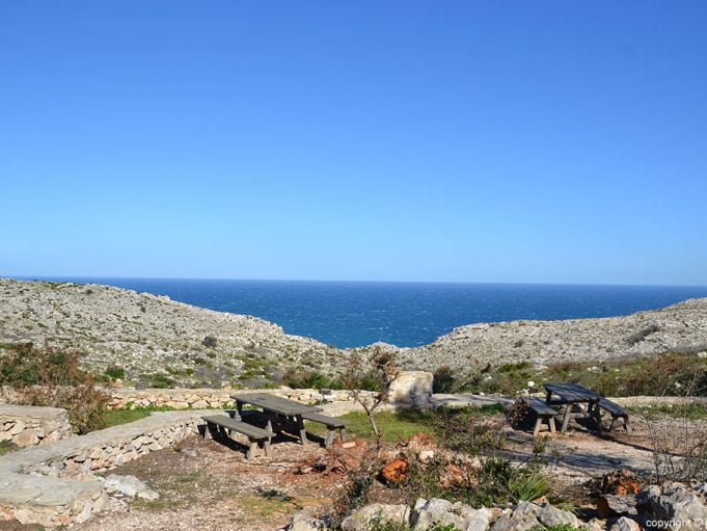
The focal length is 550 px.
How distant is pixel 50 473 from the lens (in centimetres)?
790

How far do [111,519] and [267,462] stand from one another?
3503 mm

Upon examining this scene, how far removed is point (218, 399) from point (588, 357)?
63.5 feet

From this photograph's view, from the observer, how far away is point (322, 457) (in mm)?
9692

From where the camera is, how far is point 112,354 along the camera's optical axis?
69.7ft

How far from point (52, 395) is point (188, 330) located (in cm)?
1893

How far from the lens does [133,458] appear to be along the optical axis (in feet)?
32.2

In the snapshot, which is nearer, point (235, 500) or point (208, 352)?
point (235, 500)

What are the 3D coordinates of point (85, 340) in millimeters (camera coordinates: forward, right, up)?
(22799, -10917, -3052)

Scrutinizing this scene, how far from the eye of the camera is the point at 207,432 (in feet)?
38.7

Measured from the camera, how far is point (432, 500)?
599cm

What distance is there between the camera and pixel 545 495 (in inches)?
271

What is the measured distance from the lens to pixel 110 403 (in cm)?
1334

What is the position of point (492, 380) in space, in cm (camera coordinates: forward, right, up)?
(2101, 531, -440)

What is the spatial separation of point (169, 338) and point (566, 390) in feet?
64.2

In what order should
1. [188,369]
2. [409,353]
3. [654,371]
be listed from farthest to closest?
[409,353] > [188,369] > [654,371]

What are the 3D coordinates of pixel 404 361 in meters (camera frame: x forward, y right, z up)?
(33.91, 3.13, -5.87)

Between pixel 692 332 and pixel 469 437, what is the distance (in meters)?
26.5

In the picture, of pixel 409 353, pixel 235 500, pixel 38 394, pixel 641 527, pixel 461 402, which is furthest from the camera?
pixel 409 353

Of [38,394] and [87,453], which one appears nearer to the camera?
[87,453]

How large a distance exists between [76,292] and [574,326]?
31.6 meters

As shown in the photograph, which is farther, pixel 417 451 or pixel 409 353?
pixel 409 353

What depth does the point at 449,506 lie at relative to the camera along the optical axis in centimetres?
591
